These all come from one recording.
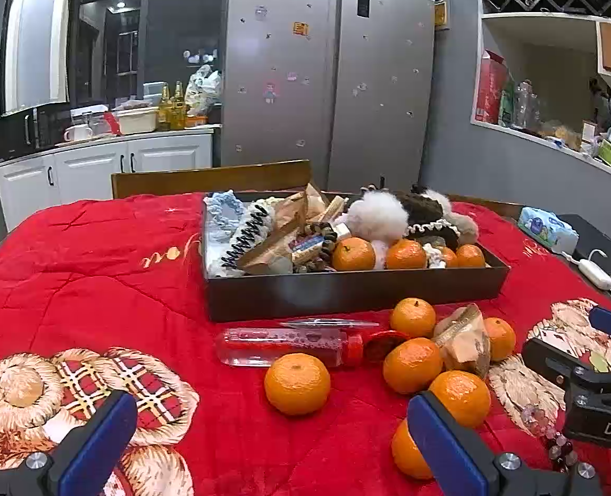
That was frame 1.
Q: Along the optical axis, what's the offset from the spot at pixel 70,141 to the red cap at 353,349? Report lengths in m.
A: approx. -1.174 m
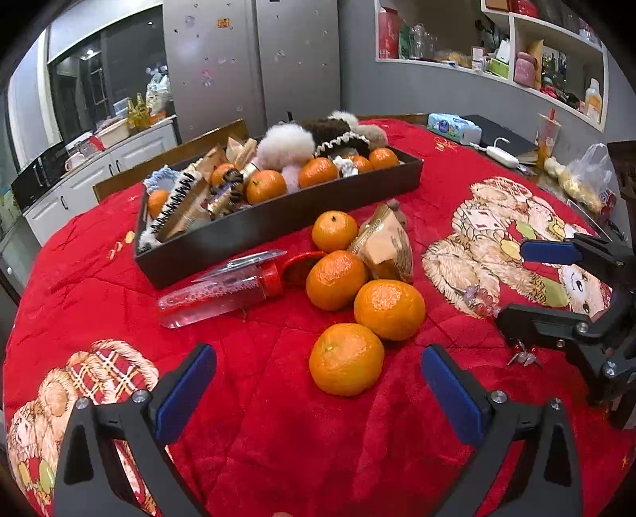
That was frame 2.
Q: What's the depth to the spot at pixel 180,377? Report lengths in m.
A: approx. 0.077 m
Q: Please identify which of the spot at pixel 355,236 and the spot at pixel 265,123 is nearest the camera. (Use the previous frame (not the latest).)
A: the spot at pixel 355,236
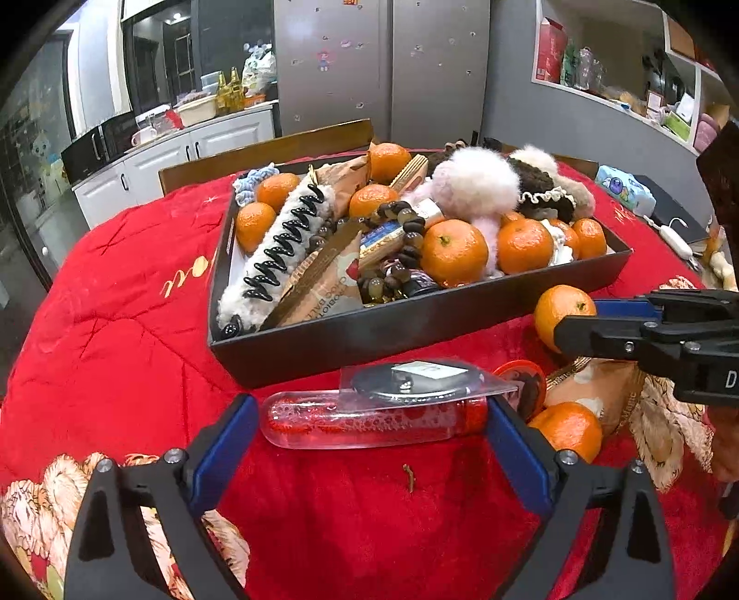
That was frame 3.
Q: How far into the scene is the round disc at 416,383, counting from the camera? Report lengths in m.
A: approx. 0.112 m
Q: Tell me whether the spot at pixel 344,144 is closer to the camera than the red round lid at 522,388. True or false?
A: false
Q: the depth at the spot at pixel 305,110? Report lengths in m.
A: approx. 0.884 m
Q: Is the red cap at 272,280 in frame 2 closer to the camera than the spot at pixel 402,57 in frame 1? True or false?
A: true
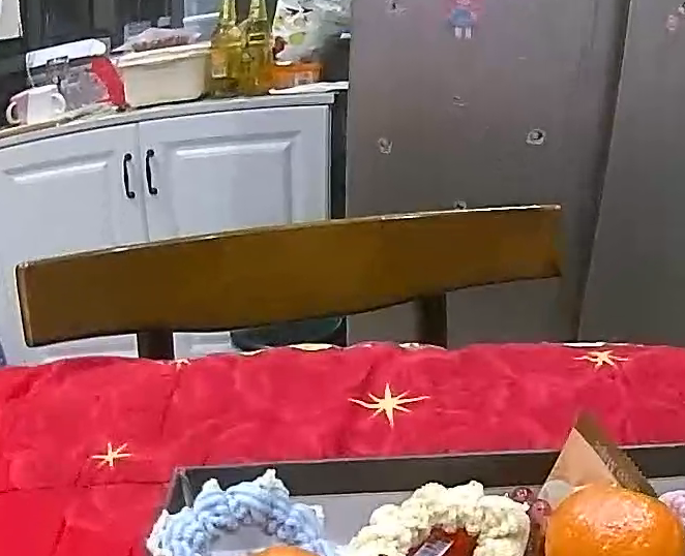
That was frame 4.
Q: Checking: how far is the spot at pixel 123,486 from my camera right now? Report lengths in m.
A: approx. 0.263 m
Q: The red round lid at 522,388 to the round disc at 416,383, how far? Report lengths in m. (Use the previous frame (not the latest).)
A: approx. 0.051 m
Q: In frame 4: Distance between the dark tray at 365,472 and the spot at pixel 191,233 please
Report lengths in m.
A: approx. 1.403 m
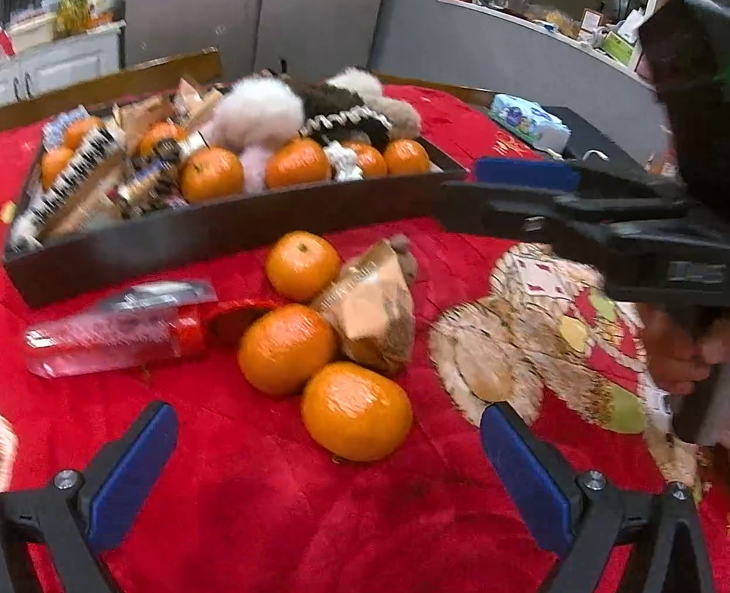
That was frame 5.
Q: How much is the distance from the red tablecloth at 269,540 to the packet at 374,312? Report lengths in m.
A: approx. 0.103 m
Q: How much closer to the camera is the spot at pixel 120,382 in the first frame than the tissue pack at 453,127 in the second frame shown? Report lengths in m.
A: 0.348 m
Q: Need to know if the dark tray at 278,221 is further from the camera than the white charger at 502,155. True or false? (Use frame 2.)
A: false
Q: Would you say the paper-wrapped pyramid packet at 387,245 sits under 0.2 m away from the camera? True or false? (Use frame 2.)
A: true
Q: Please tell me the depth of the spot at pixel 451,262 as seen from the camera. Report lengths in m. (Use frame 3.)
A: approx. 0.144 m
